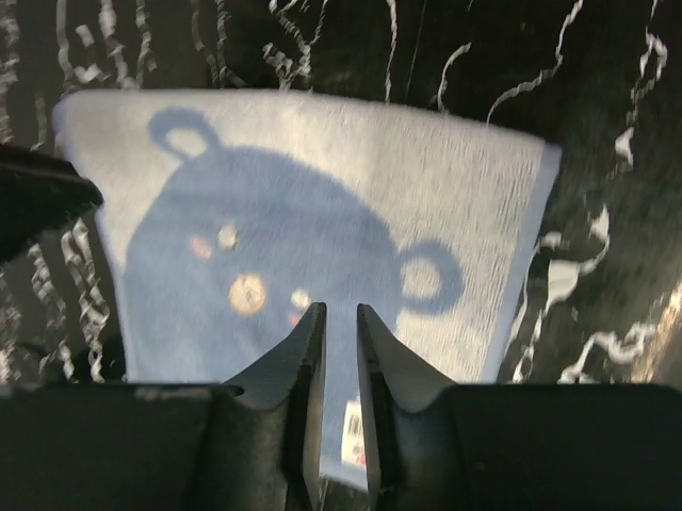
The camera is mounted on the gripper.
Q: How far must the jaws travel forward to reach the level of the light blue bear-face towel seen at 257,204?
(1) 34.6 cm
(2) 22.2 cm
(3) 9.1 cm
(4) 14.2 cm
A: 3
Q: Check whether the small white label seen at 354,439 sits less than 32 cm away from the jaw tips.
(1) Yes
(2) No
A: 1
Q: The light blue bear-face towel, left or right of the fingertips, and how much?
(1) 4.7 cm to the left
(2) 4.7 cm to the right
A: 1
